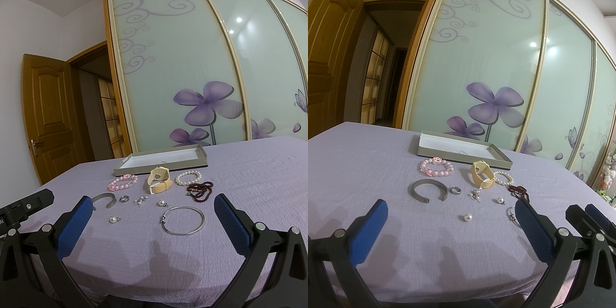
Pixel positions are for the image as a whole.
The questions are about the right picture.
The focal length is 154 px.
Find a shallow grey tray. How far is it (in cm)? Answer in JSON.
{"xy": [427, 151], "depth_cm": 40.5}
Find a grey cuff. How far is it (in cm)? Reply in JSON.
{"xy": [427, 190], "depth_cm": 28.1}
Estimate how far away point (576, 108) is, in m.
1.048
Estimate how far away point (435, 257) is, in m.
0.156
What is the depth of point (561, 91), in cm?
95.7
